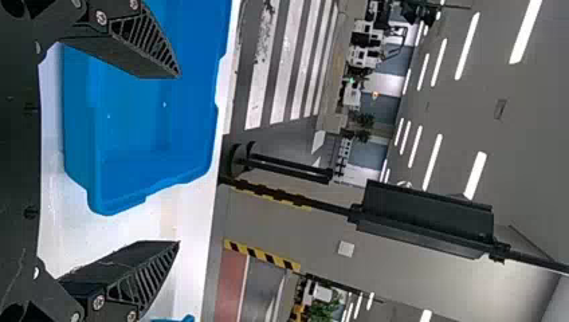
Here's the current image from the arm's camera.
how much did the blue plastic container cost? can't tell from the photo
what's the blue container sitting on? a white surface
What is the distance between the camera and the spot at 326,224? Somewhere near 2.58 m.
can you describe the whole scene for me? it's a sideways view of a large indoor space with rows of bright ceiling lights and some plants in the background. black gripper fingers reach in from the left, near a blue plastic container on a white surface. there's also a black bar-like fixture on a pole and some yellow and black striped markings.
Which has the larger depth value, the spot at 303,94 or the spot at 494,142? The spot at 303,94 is deeper.
How far is the spot at 494,142 to the spot at 242,65? I get 3.36 m.
Need depth of the bin at 148,128 from the camera. I'd estimate 0.45 m.
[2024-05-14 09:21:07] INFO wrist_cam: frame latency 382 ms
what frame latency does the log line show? 382 ms
